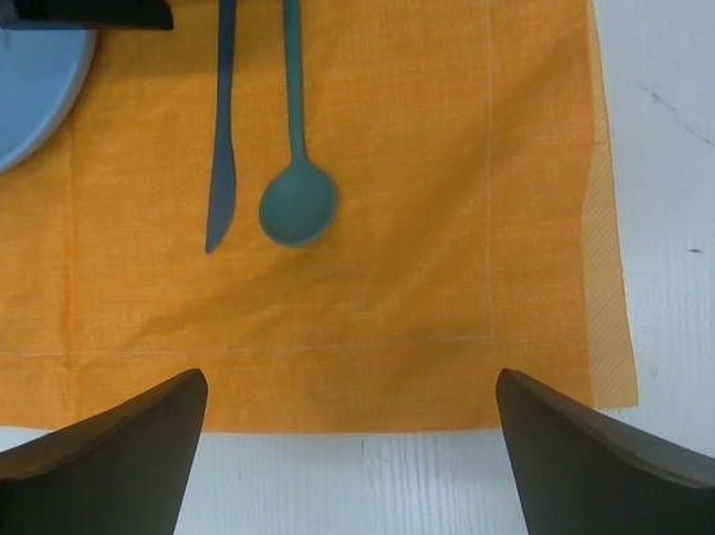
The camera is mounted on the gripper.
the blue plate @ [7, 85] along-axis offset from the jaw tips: 209 mm
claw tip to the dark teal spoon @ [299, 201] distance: 138 mm
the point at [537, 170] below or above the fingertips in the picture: Above
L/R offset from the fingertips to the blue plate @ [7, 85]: Left by 199 mm
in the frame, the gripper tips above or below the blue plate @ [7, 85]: Below
